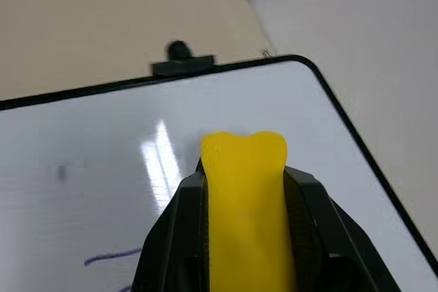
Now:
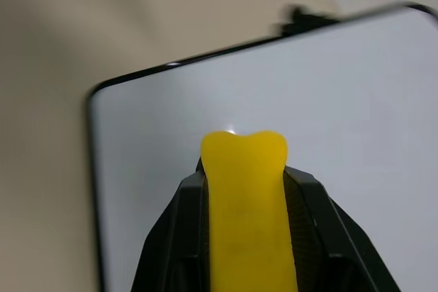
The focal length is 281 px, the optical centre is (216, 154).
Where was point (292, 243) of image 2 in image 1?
on the gripper
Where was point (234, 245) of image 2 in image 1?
moved
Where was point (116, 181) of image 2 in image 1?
out of view
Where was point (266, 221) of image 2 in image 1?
moved
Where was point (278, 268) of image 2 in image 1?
moved
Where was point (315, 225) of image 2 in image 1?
on the gripper
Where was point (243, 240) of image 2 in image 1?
moved
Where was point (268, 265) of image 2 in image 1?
moved
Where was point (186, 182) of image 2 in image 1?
on the gripper
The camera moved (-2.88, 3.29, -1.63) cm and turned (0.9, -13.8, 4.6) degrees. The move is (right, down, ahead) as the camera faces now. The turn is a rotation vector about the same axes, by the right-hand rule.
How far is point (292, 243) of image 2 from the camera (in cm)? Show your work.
In image 1: it moves with the camera, so can't triangulate
Depth: about 8.1 cm
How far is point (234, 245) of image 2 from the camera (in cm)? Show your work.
In image 1: it moved, so can't triangulate
Depth: about 8.2 cm
